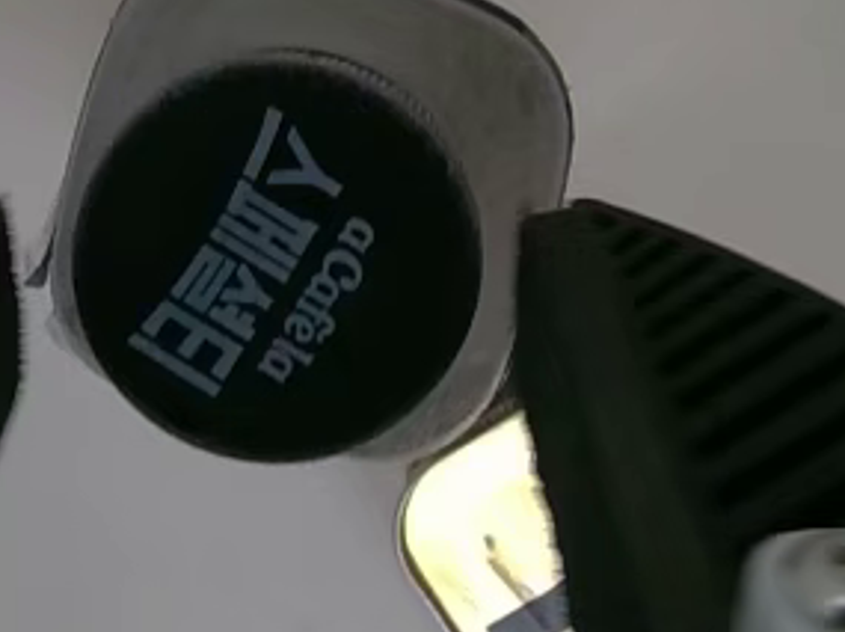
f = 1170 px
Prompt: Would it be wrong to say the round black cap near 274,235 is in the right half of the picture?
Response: Yes.

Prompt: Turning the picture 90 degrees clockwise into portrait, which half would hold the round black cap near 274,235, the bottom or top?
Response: Top.

